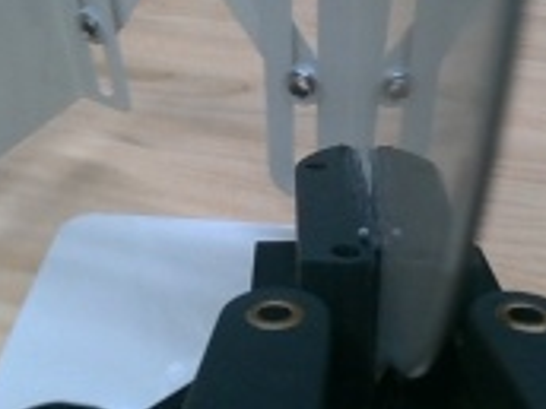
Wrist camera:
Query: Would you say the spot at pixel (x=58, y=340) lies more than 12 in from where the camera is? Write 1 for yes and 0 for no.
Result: 0
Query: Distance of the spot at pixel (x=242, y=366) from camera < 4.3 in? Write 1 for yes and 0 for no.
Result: 1
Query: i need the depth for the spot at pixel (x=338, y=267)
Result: Approximately 3.2 in.
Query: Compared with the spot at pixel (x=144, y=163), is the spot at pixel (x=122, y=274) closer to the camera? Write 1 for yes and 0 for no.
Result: 1
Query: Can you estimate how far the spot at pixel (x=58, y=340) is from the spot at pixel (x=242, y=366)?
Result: That's roughly 5.2 in.
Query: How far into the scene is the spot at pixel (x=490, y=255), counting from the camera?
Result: Roughly 8.0 in from the viewpoint.
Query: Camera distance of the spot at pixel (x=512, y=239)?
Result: Roughly 8.2 in.
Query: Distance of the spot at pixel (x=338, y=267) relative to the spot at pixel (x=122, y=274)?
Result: It's about 5.2 in.
